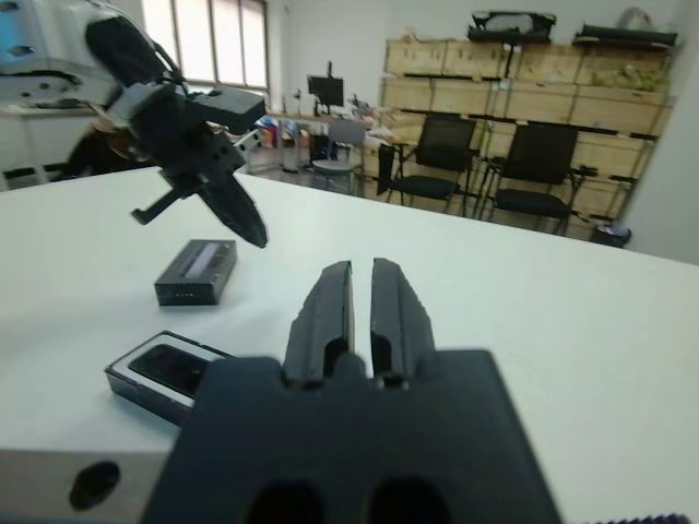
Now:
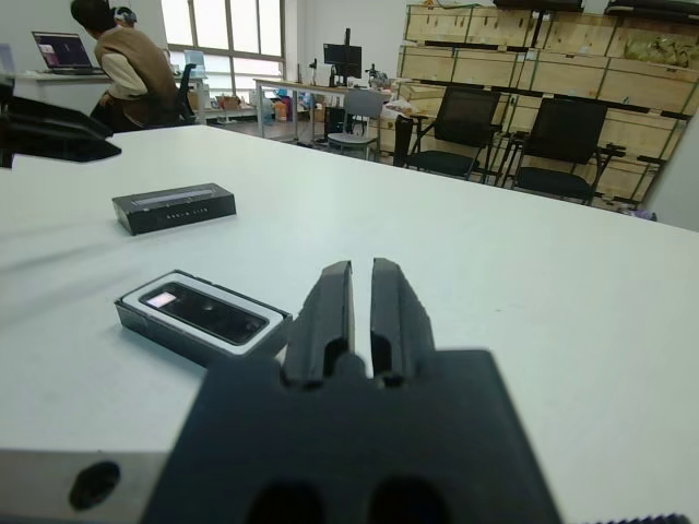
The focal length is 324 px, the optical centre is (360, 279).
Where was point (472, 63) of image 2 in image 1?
[449, 93]
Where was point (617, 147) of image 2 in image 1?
[589, 168]
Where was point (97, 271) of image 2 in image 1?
[86, 331]
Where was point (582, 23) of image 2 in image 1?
[551, 53]
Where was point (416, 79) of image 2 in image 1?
[397, 108]
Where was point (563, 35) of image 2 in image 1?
[533, 65]
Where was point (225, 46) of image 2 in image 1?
[211, 78]
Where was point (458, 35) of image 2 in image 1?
[434, 67]
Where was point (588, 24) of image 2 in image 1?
[556, 54]
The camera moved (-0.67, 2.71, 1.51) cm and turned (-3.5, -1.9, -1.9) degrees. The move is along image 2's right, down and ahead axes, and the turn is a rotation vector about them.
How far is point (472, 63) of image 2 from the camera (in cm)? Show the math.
In image 1: (449, 93)
Lens distortion: small
Corrected for the turn = (449, 93) rotated by (3.5, 1.9, 1.9) degrees = (471, 67)
Shift in y = 67 - 63 = 4 px, too small to triangulate
Depth ~ 266.7 cm
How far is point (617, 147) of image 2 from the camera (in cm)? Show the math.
In image 1: (589, 168)
Lens distortion: small
Corrected for the turn = (589, 168) rotated by (3.5, 1.9, 1.9) degrees = (615, 151)
Shift in y = 151 - 147 = 4 px, too small to triangulate
Depth ~ 221.0 cm
